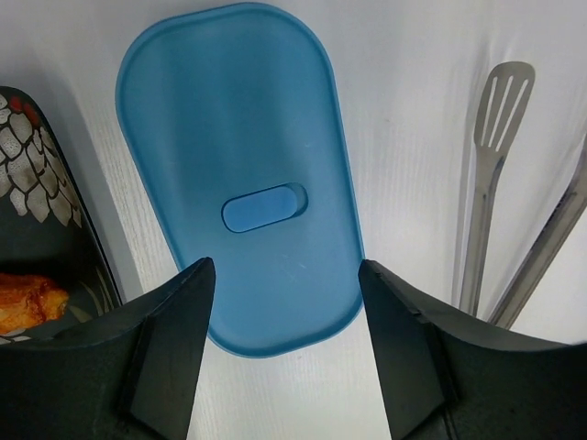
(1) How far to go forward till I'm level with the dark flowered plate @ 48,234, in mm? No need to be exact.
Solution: 47
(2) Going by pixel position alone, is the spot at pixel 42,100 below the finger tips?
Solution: no
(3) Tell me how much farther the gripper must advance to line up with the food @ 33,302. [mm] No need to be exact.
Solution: 13
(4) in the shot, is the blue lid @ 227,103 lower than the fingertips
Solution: no
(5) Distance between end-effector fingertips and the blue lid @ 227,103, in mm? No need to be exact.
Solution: 83
